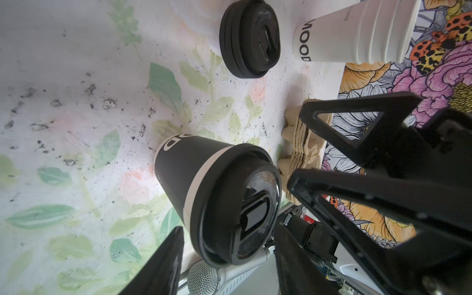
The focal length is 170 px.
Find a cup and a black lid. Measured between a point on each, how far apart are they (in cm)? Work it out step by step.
Cup: pixel (218, 179), depth ≈ 10.6 cm
Black lid: pixel (249, 36), depth ≈ 19.2 cm
Offset across the image ≈ 14.1 cm
Depth offset = 19.2 − 10.6 = 8.6 cm
Straight-line distance = √(offset across the image² + depth offset²) = √(14.1² + 8.6²) = 16.5 cm
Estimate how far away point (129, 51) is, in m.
0.15
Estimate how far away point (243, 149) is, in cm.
12.1
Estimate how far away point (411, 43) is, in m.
0.52
